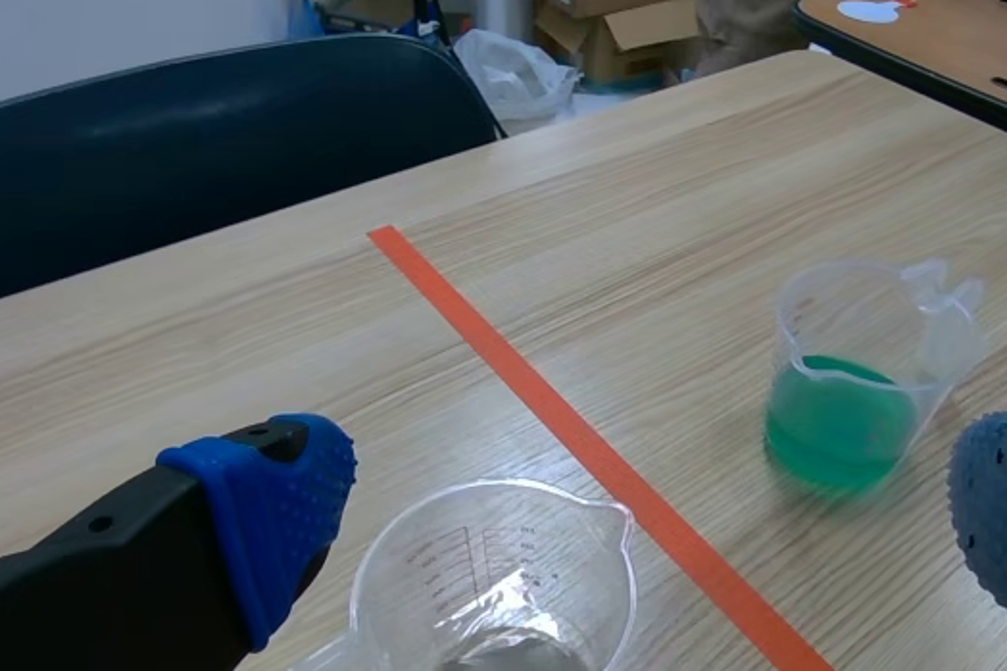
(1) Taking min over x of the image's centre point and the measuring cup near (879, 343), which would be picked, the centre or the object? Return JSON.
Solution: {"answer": "the centre"}
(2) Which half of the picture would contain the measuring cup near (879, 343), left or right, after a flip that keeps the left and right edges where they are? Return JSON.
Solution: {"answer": "right"}
